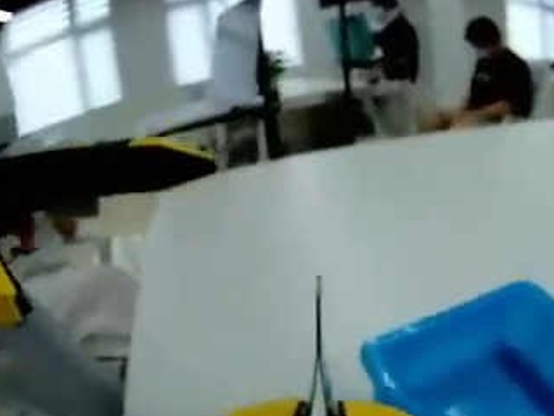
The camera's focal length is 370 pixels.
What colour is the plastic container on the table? Bright blue
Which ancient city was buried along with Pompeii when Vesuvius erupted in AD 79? Herculaneum
i need the depth for the spot at pixel column 109, row 33 329 cm.
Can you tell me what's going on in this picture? A gripper's view looks over a white table with a blue plastic container on it, while people are busy in a bright room behind.
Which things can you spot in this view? A white table, a blue container, a black and yellow object, people and windows
How far does the point at column 315, row 331 lie from the point of view of this shot? 26 cm.
Camera-wise, the spot at pixel column 106, row 59 or the spot at pixel column 248, row 75, which is closer? The spot at pixel column 248, row 75.
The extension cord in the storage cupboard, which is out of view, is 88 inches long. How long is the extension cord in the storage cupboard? The extension cord is 88 inches long.
How far apart are the point at column 315, row 331 and the spot at pixel column 109, row 33 in real space, point to point? 403 cm.
